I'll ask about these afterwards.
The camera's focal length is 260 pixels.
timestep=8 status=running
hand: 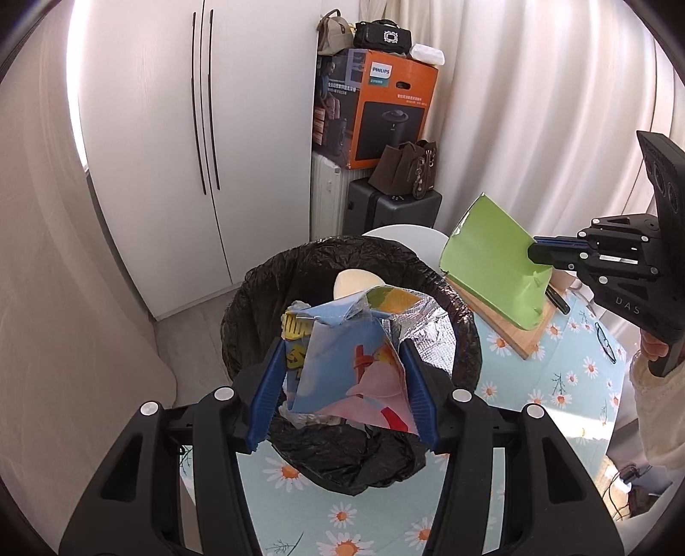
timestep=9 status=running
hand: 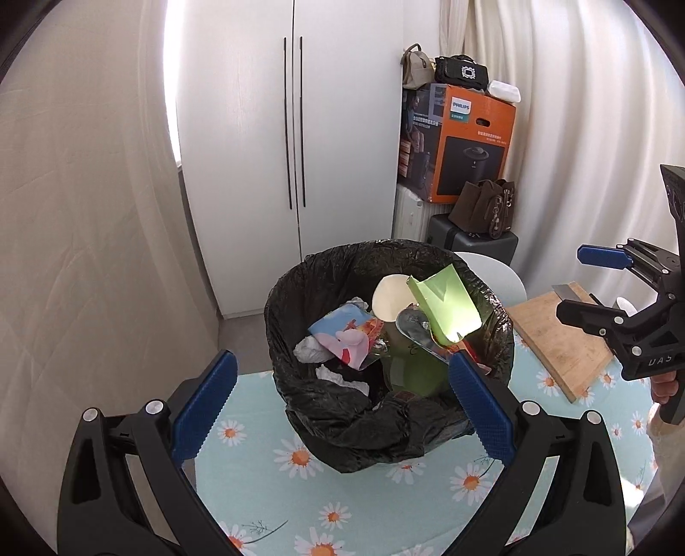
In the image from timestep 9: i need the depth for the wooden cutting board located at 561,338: About 39.2 centimetres
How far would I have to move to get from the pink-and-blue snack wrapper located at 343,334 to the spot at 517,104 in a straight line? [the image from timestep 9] About 129.3 centimetres
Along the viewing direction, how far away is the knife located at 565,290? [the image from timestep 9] About 50.9 centimetres
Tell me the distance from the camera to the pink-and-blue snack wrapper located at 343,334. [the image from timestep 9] About 29.7 centimetres
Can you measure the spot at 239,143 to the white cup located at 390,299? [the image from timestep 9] About 96.3 centimetres
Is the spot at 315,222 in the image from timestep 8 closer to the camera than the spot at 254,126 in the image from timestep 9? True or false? False
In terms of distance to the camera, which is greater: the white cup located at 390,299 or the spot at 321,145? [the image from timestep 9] The spot at 321,145
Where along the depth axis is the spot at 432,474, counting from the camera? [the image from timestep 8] About 27.1 centimetres
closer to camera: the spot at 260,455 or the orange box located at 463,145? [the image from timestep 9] The spot at 260,455
